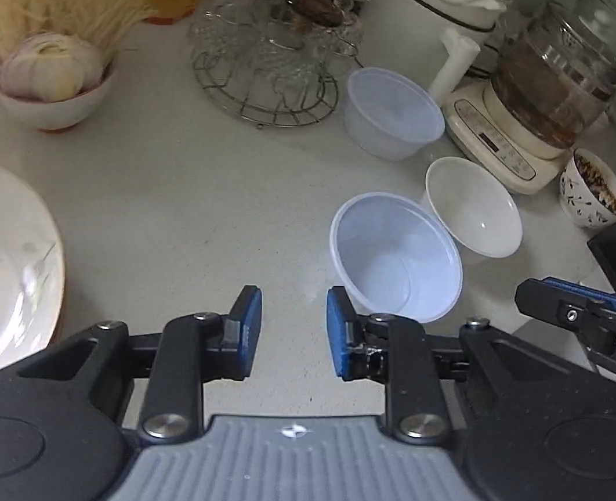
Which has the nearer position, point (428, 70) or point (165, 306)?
point (165, 306)

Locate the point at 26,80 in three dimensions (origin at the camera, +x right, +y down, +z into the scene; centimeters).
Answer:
(-21.3, -12.1, 26.1)

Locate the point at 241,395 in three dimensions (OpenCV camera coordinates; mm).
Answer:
(-46, 102, 294)

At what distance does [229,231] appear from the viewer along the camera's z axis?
1.173ft

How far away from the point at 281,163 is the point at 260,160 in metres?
0.020

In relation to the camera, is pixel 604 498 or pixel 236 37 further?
pixel 236 37

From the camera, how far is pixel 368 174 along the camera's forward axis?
1.466 feet

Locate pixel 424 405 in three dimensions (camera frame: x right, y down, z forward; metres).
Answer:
(0.020, 0.027, 0.069)

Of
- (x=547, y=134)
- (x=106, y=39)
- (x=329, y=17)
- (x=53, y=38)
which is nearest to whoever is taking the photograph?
(x=53, y=38)

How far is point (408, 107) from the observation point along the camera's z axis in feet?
1.601

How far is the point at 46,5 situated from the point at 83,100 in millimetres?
97

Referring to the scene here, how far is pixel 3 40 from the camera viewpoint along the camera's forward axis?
0.858 ft

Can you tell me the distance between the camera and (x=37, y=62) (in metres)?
0.256

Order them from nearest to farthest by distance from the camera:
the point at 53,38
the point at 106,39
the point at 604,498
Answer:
the point at 604,498
the point at 53,38
the point at 106,39

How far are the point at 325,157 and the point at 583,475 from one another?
412 mm

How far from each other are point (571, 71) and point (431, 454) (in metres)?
0.538

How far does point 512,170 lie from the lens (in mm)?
487

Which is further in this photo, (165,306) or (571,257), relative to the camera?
(571,257)

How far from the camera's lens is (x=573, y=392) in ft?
0.217

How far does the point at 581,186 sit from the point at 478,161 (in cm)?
15.7

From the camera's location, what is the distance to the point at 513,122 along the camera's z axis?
0.510 m

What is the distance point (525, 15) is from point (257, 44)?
99.1 cm

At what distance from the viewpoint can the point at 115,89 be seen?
39.1 cm
